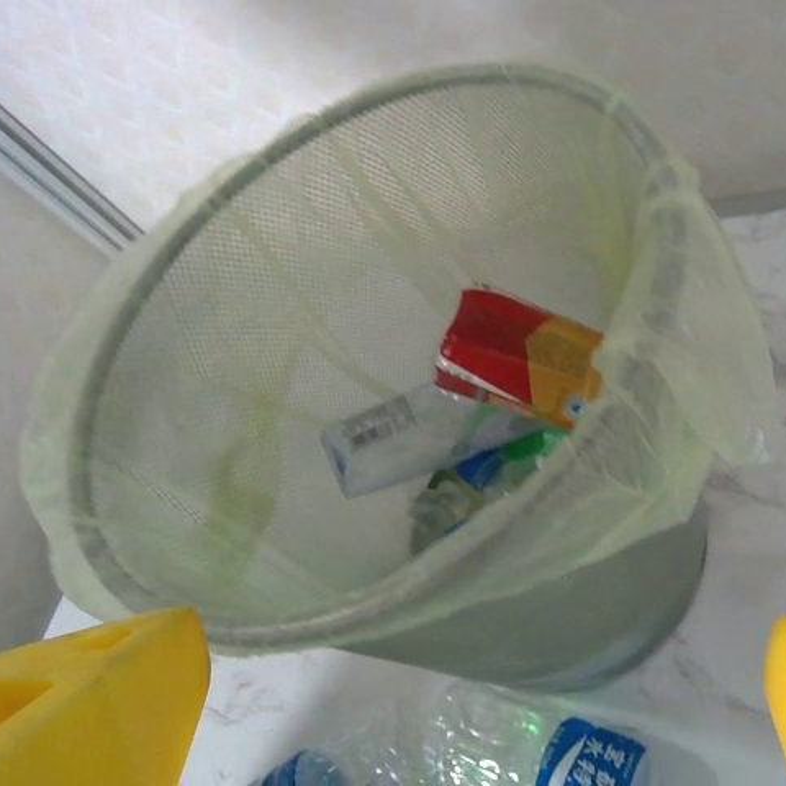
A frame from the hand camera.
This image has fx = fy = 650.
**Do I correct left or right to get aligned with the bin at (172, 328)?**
Left

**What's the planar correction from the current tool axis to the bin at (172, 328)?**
Left: 15.8 cm and down: 3.0 cm

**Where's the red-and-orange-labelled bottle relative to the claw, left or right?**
Right

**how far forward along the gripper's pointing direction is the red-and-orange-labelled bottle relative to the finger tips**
24.4 cm

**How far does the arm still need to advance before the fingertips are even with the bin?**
23.4 cm

